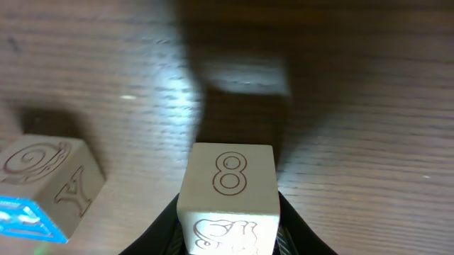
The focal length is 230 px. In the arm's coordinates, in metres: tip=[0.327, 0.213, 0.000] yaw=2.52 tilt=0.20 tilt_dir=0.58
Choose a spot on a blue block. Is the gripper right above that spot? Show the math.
Blue block: at (25, 222)
Spot straight below the gripper: (226, 187)
Error right in the picture ≈ -0.070 m
Error up in the picture ≈ 0.007 m, after correcting for the viewing angle (in raw pixels, the point is below the landing spot)
Picture right, in the arm's axes = (cos(yaw), sin(yaw)) = (cos(2.52), sin(2.52)) = (-0.813, 0.582)
Picture up, in the arm's axes = (-sin(yaw), cos(yaw)) = (-0.582, -0.813)
Move = error right * picture right + error up * picture up = -0.070 * (-0.813, 0.582) + 0.007 * (-0.582, -0.813) = (0.053, -0.046) m
Goal = tip + move = (0.327, 0.213) + (0.053, -0.046) = (0.380, 0.167) m
Distance to move = sqrt(0.053^2 + (-0.046)^2) = 0.070 m
Lined up (within 0.02 m)? 0.070 >= 0.02, so no
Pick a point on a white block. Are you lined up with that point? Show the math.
White block: at (228, 205)
Spot straight below the gripper: (226, 187)
Error right in the picture ≈ 0.003 m
Error up in the picture ≈ 0.025 m, after correcting for the viewing angle (in raw pixels, the point is below the landing spot)
Picture right, in the arm's axes = (cos(yaw), sin(yaw)) = (cos(2.52), sin(2.52)) = (-0.813, 0.582)
Picture up, in the arm's axes = (-sin(yaw), cos(yaw)) = (-0.582, -0.813)
Move = error right * picture right + error up * picture up = 0.003 * (-0.813, 0.582) + 0.025 * (-0.582, -0.813) = (-0.017, -0.019) m
Goal = tip + move = (0.327, 0.213) + (-0.017, -0.019) = (0.310, 0.194) m
Distance to move = sqrt((-0.017)^2 + (-0.019)^2) = 0.025 m
Lined up (within 0.02 m)? 0.025 >= 0.02, so no
